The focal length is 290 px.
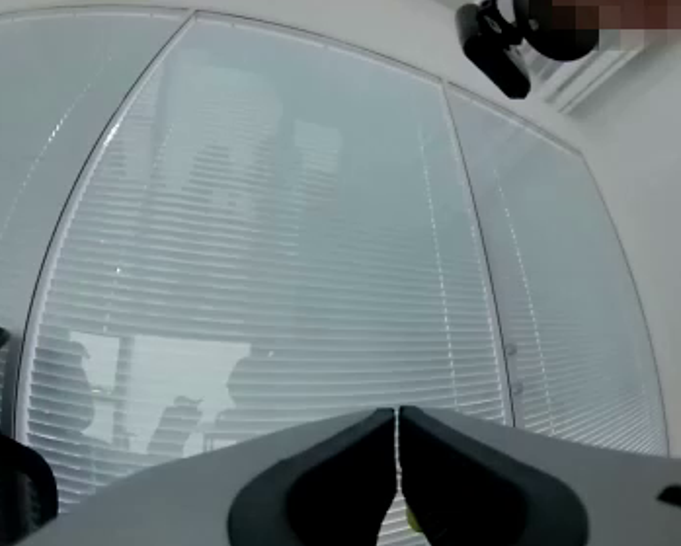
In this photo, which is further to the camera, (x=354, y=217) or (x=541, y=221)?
(x=541, y=221)

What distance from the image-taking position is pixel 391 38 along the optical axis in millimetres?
1199

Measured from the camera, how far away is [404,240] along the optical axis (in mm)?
774

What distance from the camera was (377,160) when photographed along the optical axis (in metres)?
0.857

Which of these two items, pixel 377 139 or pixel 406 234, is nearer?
pixel 406 234

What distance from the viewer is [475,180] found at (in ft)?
3.154

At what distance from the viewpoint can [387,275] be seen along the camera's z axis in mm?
721

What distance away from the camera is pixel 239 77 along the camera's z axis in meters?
0.836

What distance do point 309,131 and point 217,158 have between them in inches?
10.82

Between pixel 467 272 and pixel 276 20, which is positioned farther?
pixel 276 20

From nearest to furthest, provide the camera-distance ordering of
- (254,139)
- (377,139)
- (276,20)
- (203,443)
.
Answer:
(203,443), (254,139), (377,139), (276,20)

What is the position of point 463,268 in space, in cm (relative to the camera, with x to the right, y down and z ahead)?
(35.1, -1.5, 79.4)

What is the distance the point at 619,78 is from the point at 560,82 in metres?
0.507

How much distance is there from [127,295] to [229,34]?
980 millimetres

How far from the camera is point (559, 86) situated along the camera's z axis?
146.0 centimetres

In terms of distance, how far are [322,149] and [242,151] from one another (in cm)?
22.0

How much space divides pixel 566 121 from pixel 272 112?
6.411ft

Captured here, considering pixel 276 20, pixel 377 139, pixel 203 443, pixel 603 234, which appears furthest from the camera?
pixel 603 234

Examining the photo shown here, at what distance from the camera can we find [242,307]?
0.604 meters

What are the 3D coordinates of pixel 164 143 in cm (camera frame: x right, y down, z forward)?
(-45.4, -32.3, 68.6)

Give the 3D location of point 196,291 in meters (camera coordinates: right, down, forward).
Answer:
(-0.294, 0.037, 0.589)

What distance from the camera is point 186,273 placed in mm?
596

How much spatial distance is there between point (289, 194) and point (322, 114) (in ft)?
1.109
